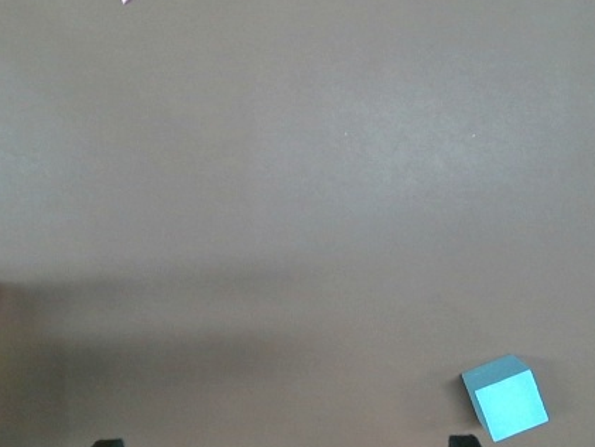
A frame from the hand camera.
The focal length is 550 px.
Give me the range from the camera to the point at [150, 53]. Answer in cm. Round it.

Its depth is about 59 cm.

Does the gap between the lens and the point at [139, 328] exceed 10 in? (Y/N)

Y

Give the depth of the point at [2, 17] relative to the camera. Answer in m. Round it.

It's roughly 0.60 m from the lens.

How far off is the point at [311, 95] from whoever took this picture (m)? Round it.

That's 0.59 m.

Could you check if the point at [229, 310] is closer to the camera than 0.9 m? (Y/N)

Y

